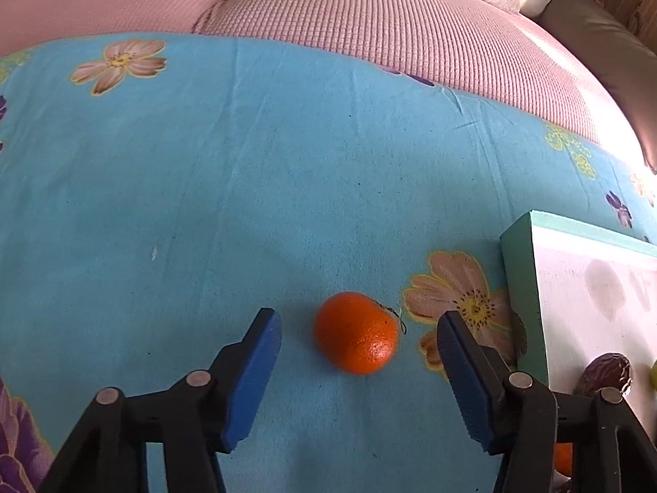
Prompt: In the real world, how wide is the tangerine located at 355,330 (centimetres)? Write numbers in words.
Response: Three centimetres.

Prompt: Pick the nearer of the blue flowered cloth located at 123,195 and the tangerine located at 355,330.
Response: The tangerine.

